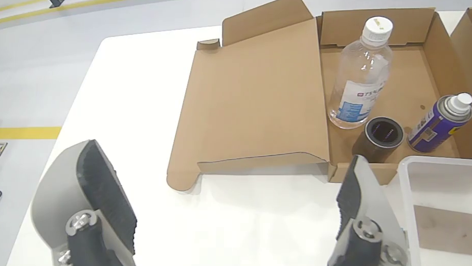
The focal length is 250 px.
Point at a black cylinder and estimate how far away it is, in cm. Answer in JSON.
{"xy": [383, 136], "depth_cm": 34.3}
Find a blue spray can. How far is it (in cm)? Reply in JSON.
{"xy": [439, 123], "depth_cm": 31.4}
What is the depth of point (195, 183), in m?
0.421
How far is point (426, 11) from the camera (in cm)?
42.6
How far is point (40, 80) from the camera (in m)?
1.927
